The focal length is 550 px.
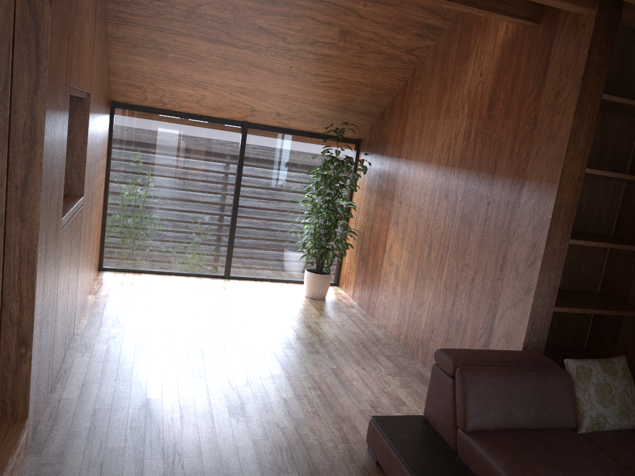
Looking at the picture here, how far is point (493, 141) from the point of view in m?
3.40

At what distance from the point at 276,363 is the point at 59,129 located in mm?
1977

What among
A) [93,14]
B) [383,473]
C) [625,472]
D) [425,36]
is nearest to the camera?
[625,472]

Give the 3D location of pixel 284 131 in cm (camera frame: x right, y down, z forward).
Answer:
(-41, -107, 536)

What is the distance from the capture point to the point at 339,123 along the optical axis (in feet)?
17.4

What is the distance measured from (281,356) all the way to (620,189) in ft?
8.04

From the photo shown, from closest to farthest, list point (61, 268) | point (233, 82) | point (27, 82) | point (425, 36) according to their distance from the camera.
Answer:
1. point (27, 82)
2. point (61, 268)
3. point (425, 36)
4. point (233, 82)

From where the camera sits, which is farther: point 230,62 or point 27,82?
point 230,62

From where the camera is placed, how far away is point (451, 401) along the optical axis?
2564mm

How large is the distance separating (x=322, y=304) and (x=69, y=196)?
2468 millimetres

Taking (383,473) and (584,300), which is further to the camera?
(584,300)

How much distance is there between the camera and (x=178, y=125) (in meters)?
5.09

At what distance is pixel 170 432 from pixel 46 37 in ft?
5.93

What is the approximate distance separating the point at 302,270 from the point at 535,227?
3125 mm

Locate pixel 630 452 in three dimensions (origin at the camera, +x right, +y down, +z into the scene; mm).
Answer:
(1363, 948, 2461)

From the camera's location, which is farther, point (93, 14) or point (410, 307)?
point (410, 307)

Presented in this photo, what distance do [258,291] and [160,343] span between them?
1.62 metres

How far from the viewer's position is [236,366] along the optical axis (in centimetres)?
350

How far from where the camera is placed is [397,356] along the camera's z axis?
4085mm

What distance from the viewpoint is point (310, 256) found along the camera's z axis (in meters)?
5.73

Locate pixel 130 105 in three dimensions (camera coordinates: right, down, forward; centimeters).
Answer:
(-175, -121, 492)

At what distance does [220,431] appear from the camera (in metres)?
2.72

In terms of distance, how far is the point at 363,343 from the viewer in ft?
14.0
